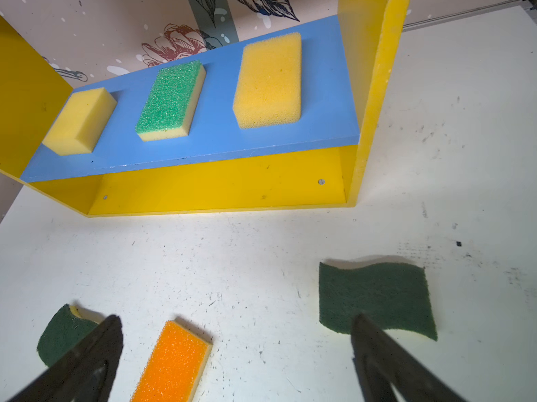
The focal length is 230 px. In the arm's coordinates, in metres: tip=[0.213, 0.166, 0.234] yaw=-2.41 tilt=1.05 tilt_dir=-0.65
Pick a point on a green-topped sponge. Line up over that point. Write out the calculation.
Green-topped sponge: pixel (168, 111)
Where the gripper would land: (291, 338)
Offset right in the image ≈ -0.105 m
Offset up in the image ≈ 0.227 m
Image right, in the arm's axes = (cos(yaw), sin(yaw)) = (cos(-2.41), sin(-2.41)) = (-0.744, -0.668)
Image up, in the arm's axes = (-sin(yaw), cos(yaw)) = (0.668, -0.744)
Move = offset right * image right + offset up * image up = -0.105 * (-0.744, -0.668) + 0.227 * (0.668, -0.744) = (0.230, -0.099) m
New position = tip + move = (0.213, 0.166) + (0.230, -0.099) = (0.443, 0.067) m
Distance to move = sqrt(0.230^2 + (-0.099)^2) = 0.250 m
Lined up already (within 0.02 m)? 0.250 >= 0.02, so no
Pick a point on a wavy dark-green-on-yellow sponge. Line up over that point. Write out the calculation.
Wavy dark-green-on-yellow sponge: pixel (382, 290)
Where the gripper would land: (291, 338)
Offset right in the image ≈ 0.107 m
Offset up in the image ≈ 0.043 m
Image right, in the arm's axes = (cos(yaw), sin(yaw)) = (cos(-2.41), sin(-2.41)) = (-0.744, -0.668)
Image up, in the arm's axes = (-sin(yaw), cos(yaw)) = (0.668, -0.744)
Move = offset right * image right + offset up * image up = 0.107 * (-0.744, -0.668) + 0.043 * (0.668, -0.744) = (-0.051, -0.103) m
New position = tip + move = (0.213, 0.166) + (-0.051, -0.103) = (0.162, 0.063) m
Distance to move = sqrt((-0.051)^2 + (-0.103)^2) = 0.115 m
Lined up already (within 0.02 m)? 0.115 >= 0.02, so no
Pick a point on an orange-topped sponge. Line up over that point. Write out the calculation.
Orange-topped sponge: pixel (179, 355)
Where the gripper would land: (291, 338)
Offset right in the image ≈ -0.138 m
Offset up in the image ≈ -0.016 m
Image right, in the arm's axes = (cos(yaw), sin(yaw)) = (cos(-2.41), sin(-2.41)) = (-0.744, -0.668)
Image up, in the arm's axes = (-sin(yaw), cos(yaw)) = (0.668, -0.744)
Move = offset right * image right + offset up * image up = -0.138 * (-0.744, -0.668) + (-0.016) * (0.668, -0.744) = (0.092, 0.104) m
New position = tip + move = (0.213, 0.166) + (0.092, 0.104) = (0.305, 0.270) m
Distance to move = sqrt(0.092^2 + 0.104^2) = 0.139 m
Lined up already (within 0.02 m)? 0.139 >= 0.02, so no
